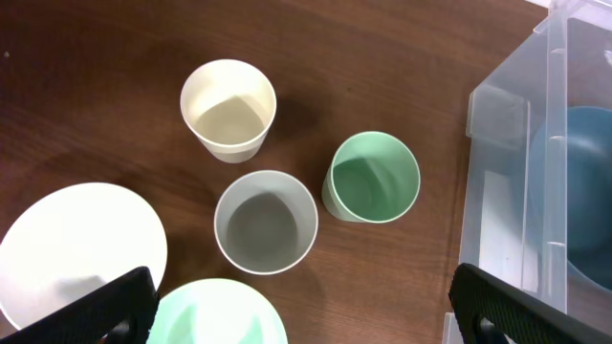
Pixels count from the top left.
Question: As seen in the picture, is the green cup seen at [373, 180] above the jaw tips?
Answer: yes

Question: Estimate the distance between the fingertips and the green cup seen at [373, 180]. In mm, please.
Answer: 244 mm

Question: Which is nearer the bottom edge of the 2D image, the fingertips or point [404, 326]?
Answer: point [404, 326]

